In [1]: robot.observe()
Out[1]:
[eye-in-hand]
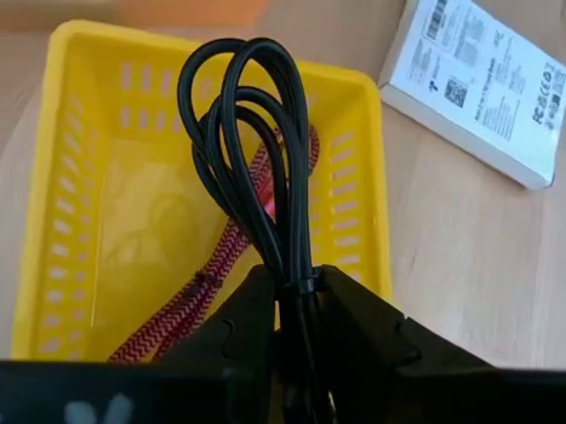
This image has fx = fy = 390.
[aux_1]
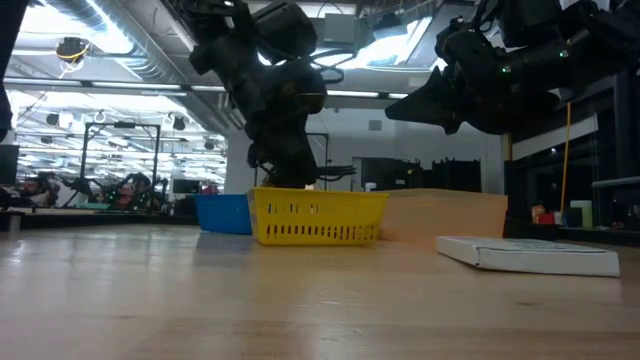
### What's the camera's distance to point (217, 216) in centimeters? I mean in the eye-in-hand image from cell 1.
17.6 centimeters

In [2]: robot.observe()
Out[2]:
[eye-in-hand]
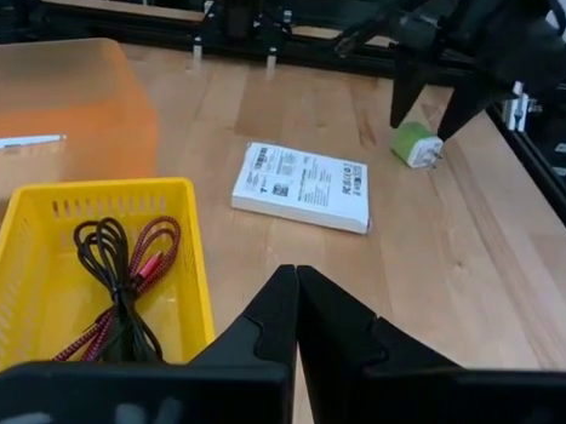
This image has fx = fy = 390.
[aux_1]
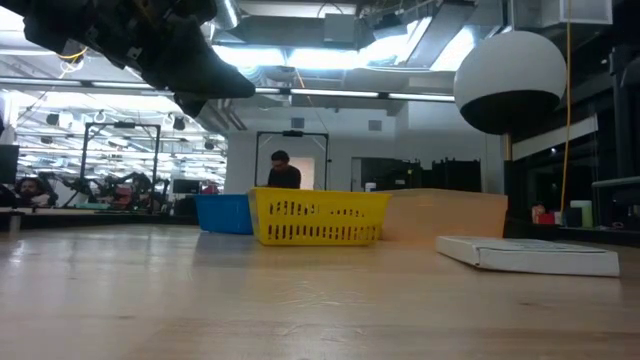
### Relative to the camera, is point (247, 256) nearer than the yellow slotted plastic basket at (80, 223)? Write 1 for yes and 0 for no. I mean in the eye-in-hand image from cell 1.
0

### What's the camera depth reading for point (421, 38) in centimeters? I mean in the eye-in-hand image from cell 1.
22.8 centimeters

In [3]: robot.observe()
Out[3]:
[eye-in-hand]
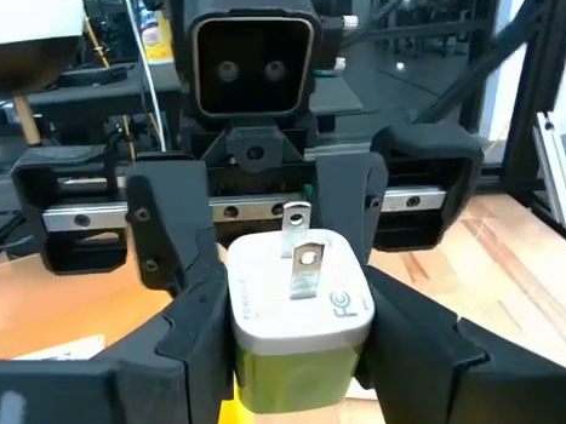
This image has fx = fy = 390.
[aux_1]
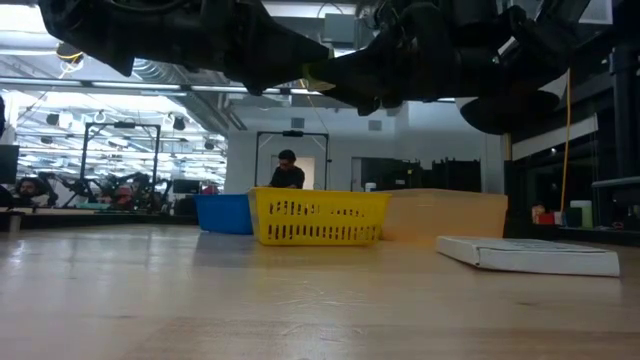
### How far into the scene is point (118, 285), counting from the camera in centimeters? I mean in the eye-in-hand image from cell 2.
23.0 centimeters

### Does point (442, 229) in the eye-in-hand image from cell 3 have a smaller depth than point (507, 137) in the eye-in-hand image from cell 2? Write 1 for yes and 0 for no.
1

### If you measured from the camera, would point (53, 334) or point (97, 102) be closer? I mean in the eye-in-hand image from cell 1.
Point (53, 334)

